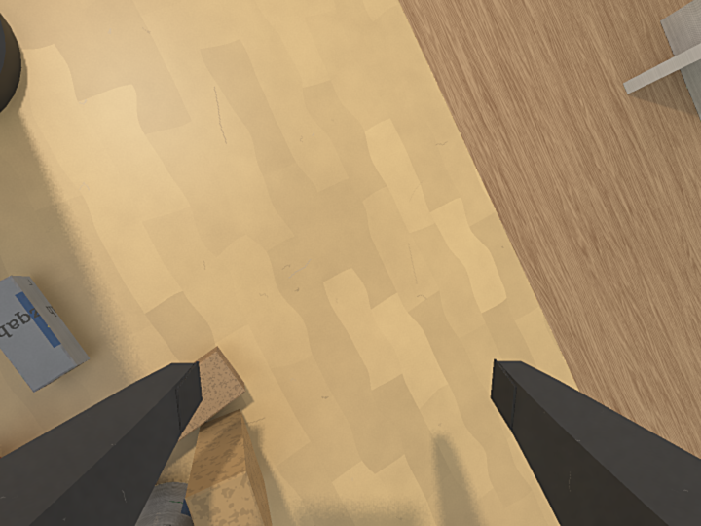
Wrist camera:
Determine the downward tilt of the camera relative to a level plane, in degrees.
73
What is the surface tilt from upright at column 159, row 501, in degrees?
0
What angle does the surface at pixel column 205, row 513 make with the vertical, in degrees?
90
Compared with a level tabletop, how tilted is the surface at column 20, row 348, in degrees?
0
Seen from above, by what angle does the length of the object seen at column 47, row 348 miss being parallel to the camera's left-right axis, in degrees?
56
